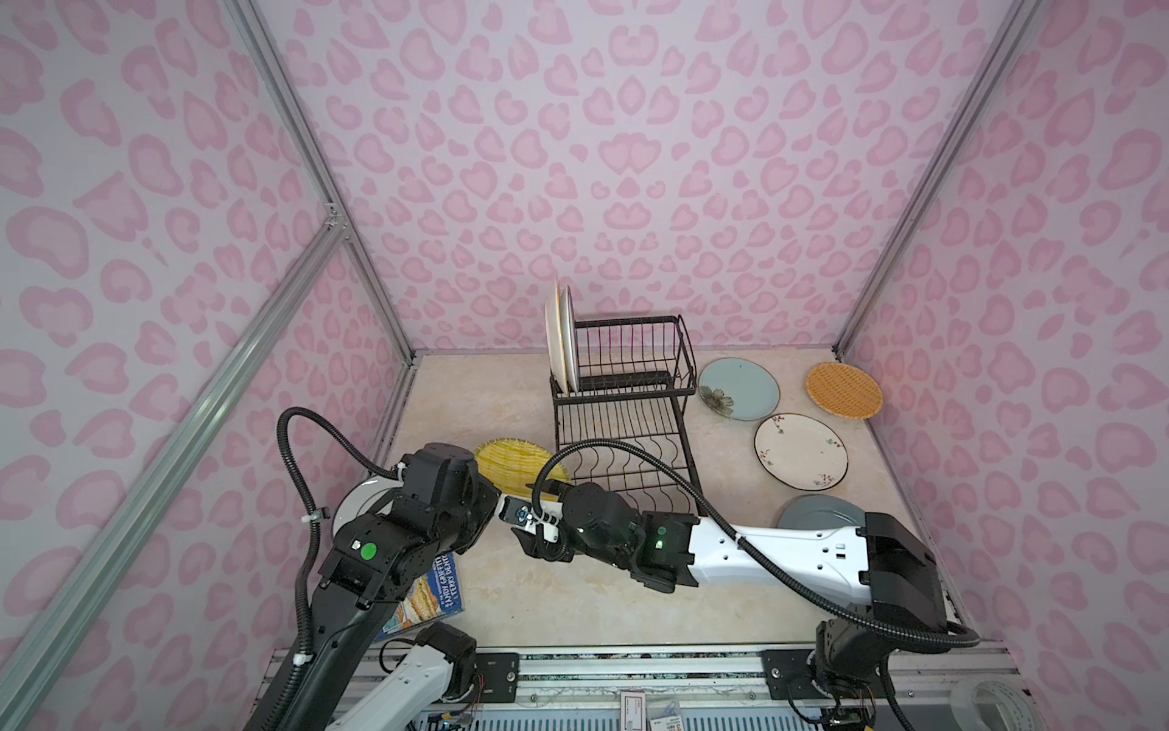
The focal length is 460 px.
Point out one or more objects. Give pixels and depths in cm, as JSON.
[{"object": "star plate yellow rim", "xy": [553, 314], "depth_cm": 72.5}, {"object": "white plate orange sunburst", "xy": [573, 362], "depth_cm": 92.7}, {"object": "orange woven tray", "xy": [846, 391], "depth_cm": 112.7}, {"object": "aluminium base rail", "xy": [488, 680], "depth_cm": 74.1}, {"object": "pale blue flower plate", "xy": [741, 389], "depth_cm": 113.2}, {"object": "white tape roll", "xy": [1019, 716], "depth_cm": 69.3}]
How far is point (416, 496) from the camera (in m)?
0.483
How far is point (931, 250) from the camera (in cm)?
94.6
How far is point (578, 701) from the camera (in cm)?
73.0
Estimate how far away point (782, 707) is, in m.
0.722
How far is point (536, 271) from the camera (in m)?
1.085
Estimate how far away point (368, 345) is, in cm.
109.8
